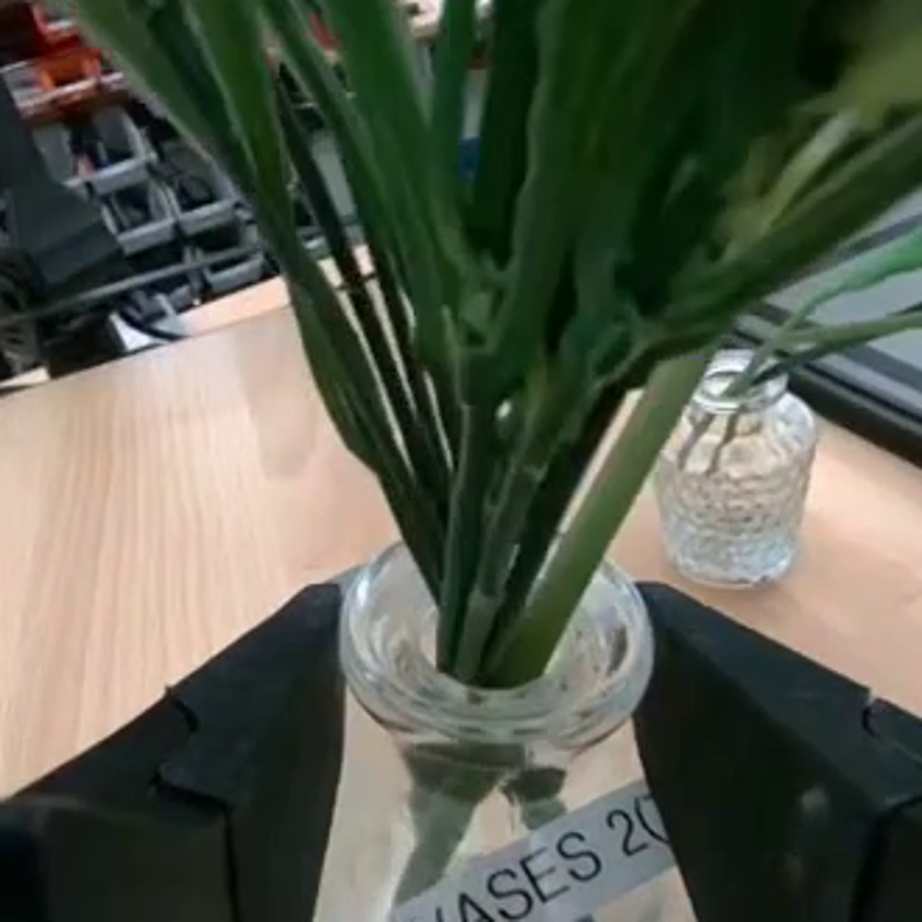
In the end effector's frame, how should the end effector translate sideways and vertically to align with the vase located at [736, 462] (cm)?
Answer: Right by 12.8 cm / down by 7.2 cm
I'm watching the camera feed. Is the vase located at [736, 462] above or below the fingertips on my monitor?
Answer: Above
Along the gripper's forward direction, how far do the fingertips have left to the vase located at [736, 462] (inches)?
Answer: 9.7 in
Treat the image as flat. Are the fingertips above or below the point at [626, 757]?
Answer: Above
